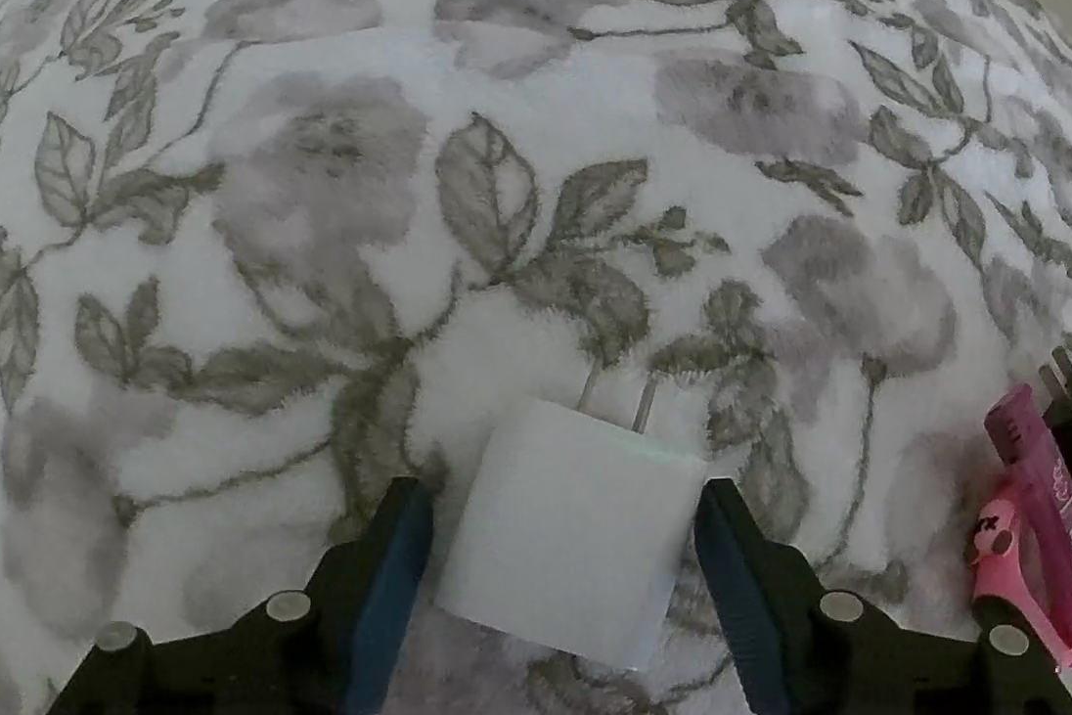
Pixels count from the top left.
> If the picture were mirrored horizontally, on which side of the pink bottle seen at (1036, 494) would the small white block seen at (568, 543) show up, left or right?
right
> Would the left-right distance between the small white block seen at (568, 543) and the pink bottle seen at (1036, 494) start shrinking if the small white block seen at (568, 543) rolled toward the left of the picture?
no
